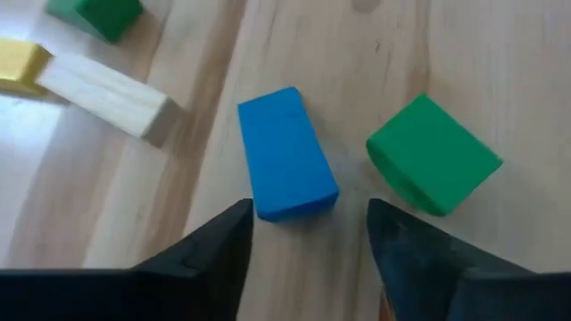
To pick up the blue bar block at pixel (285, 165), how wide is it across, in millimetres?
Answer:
29 millimetres
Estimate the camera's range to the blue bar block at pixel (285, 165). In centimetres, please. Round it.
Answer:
11 centimetres
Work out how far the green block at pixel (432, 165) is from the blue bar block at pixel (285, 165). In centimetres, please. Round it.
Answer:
5 centimetres
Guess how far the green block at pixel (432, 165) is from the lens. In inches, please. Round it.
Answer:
4 inches
